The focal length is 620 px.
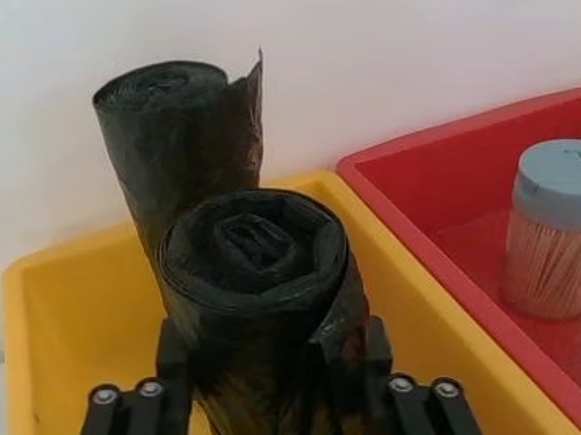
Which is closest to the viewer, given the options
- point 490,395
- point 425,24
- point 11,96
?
point 490,395

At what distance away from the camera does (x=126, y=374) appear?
0.330 meters

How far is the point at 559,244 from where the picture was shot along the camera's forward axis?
11.79 inches

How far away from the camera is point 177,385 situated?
14.9cm

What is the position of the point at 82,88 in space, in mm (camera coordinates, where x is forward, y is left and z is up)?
(302, 101, 62)

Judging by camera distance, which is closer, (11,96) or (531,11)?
(11,96)

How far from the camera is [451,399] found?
144 millimetres

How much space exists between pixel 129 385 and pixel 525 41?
0.303 meters

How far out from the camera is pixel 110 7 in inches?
11.40

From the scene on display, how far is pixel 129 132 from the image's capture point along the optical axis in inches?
8.20

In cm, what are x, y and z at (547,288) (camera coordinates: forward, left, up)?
(31.8, -13.1, -3.7)

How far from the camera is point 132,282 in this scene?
328 millimetres

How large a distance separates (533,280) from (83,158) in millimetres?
239

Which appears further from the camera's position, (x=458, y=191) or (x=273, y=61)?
(x=458, y=191)

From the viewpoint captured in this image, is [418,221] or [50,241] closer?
[50,241]

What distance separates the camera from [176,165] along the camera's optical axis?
212 millimetres

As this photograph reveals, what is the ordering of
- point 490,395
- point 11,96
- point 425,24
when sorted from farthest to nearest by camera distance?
point 425,24
point 11,96
point 490,395

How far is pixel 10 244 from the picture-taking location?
32.6 centimetres

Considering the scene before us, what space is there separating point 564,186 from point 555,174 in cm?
1.1

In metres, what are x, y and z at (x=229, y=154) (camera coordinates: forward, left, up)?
(0.218, 0.021, 0.022)

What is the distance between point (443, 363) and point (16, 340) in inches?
7.33

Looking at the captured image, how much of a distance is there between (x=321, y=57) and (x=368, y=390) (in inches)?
8.99

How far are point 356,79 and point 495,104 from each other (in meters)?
0.100
